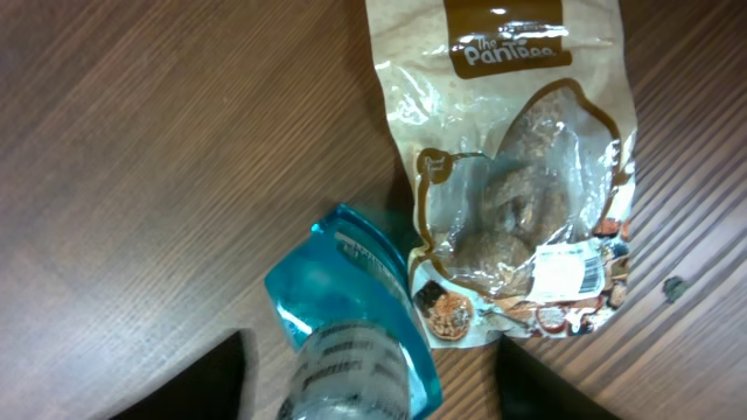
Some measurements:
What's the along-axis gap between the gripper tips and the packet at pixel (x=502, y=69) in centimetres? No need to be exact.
16 centimetres
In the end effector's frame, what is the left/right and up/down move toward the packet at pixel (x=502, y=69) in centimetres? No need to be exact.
7 centimetres to the right, 5 centimetres up
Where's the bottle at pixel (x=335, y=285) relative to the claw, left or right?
left
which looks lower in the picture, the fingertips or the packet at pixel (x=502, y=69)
the fingertips
